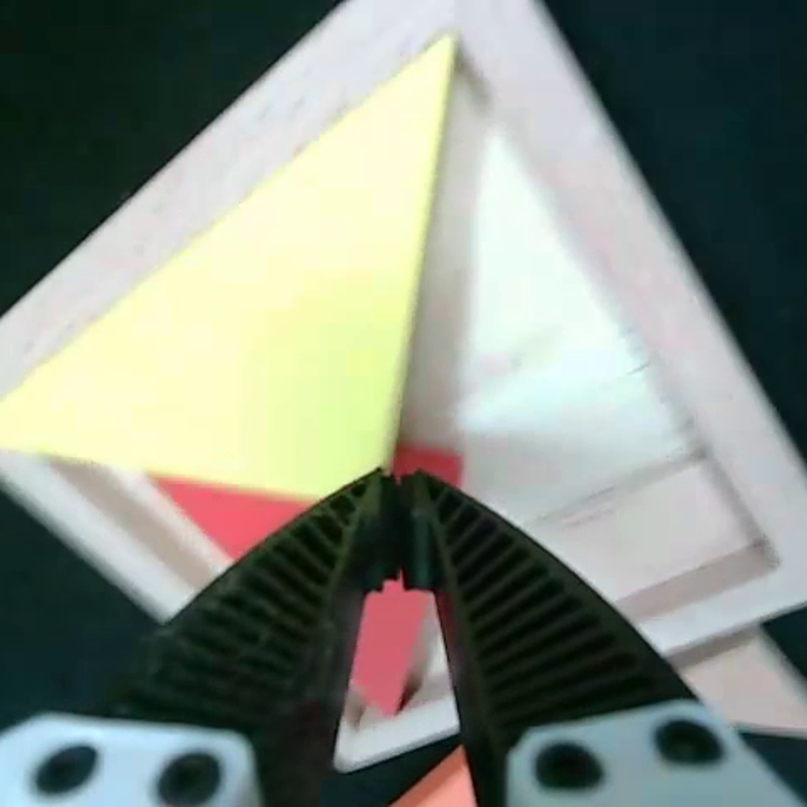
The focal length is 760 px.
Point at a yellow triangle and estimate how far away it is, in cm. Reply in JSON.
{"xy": [246, 369], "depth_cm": 12.2}
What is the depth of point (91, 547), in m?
0.15
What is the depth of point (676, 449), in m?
0.13
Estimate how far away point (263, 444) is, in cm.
12.8
